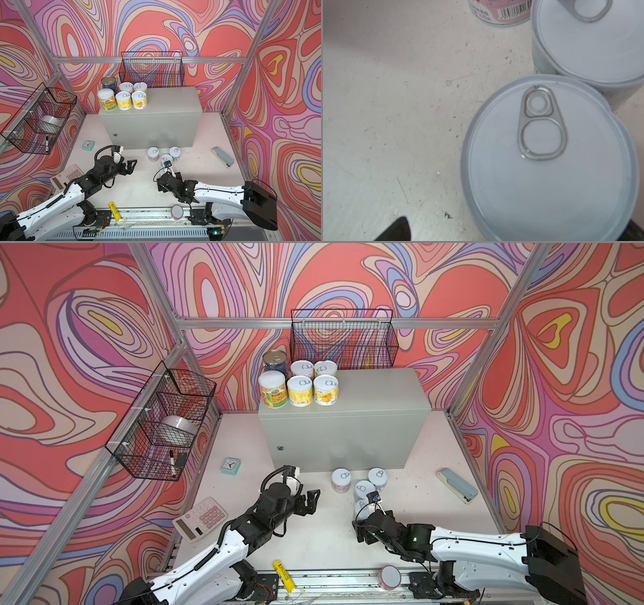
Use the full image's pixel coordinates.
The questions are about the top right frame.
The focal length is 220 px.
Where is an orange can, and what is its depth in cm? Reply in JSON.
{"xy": [547, 173], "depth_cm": 9.5}
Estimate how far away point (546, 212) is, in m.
0.090
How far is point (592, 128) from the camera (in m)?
0.096
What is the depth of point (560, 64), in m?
0.109
